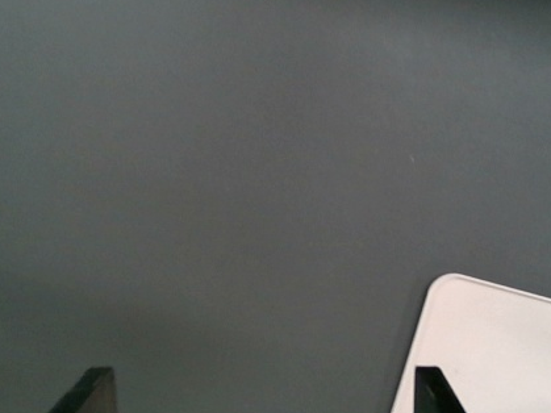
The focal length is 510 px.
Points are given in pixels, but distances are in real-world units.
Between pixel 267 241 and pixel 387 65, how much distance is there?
26.7 centimetres

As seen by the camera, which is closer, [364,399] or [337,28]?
[337,28]

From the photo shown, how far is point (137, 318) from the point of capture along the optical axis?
672 millimetres

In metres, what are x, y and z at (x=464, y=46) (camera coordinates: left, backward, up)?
(-0.233, -0.614, 0.197)

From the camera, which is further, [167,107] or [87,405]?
[167,107]

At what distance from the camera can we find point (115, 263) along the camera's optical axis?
0.666 meters

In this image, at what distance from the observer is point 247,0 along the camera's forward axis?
622 mm

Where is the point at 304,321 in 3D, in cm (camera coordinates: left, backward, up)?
(-3.8, -66.1, -15.0)

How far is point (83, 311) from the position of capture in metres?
0.675

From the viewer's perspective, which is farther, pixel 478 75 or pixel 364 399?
pixel 364 399

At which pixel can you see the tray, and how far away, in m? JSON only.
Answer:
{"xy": [521, 364], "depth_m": 0.650}

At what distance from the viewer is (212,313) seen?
2.184 feet

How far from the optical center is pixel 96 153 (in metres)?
0.653

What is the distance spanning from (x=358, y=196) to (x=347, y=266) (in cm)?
9.1

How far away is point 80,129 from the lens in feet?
2.135

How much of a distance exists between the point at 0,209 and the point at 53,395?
0.257 meters

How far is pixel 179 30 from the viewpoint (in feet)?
2.071

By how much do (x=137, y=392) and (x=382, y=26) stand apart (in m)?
0.570
